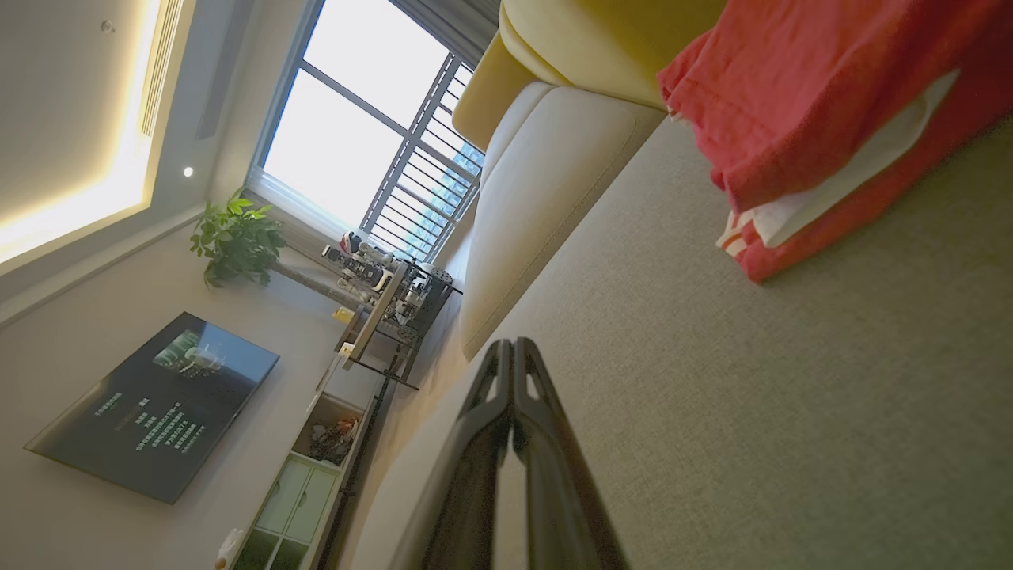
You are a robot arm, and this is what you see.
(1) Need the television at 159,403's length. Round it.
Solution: Estimated 1.2m.
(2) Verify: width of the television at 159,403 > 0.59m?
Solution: yep
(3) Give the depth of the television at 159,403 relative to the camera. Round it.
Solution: Roughly 2.3m.
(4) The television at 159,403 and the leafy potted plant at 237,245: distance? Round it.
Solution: It's about 1.5m.
